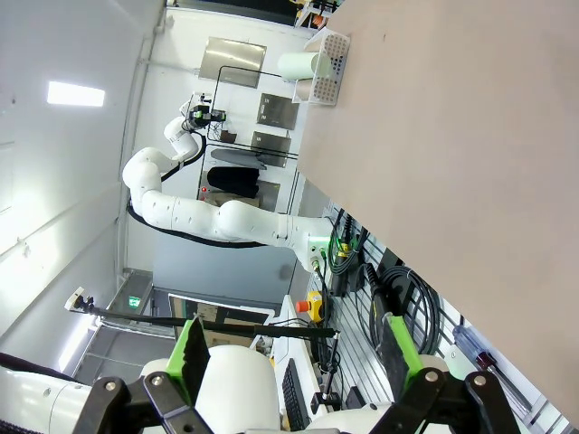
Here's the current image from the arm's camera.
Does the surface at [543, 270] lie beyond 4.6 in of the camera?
Yes.
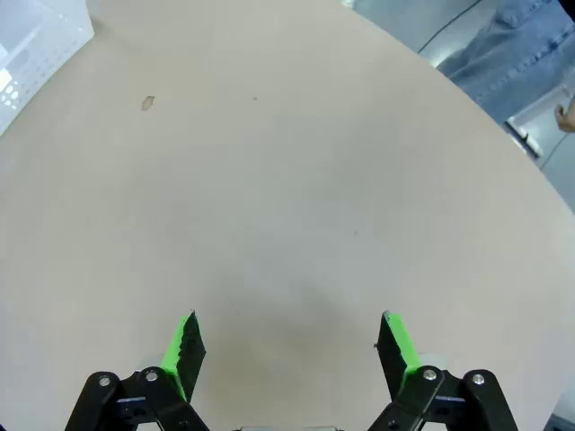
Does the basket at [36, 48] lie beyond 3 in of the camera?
Yes.
